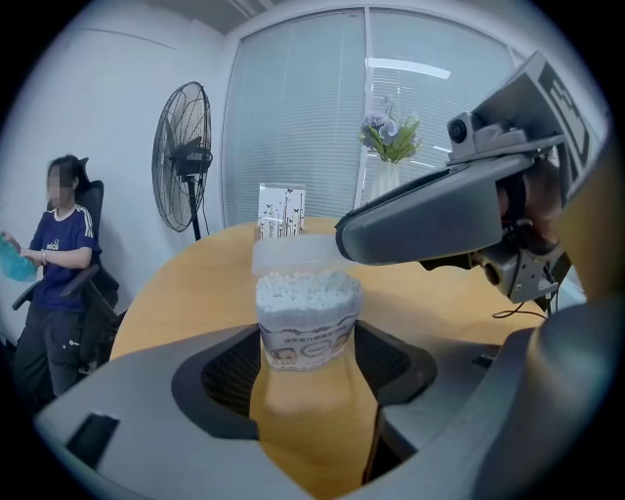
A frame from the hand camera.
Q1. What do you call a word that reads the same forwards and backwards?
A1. A palindrome

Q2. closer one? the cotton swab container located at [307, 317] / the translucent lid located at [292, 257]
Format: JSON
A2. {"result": "cotton swab container"}

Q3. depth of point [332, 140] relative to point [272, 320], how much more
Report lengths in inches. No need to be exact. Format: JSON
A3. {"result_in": 26}

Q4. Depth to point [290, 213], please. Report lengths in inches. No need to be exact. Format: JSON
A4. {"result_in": 11}

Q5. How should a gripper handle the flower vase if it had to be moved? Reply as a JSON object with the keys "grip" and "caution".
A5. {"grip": "hold the vase body gently and keep it upright", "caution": "avoid crushing the flowers or tipping the vase"}

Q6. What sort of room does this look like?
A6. An office or meeting room

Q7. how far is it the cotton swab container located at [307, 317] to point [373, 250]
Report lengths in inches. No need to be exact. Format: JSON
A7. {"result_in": 2}

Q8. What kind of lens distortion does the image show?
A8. Fisheye, with dark rounded corners

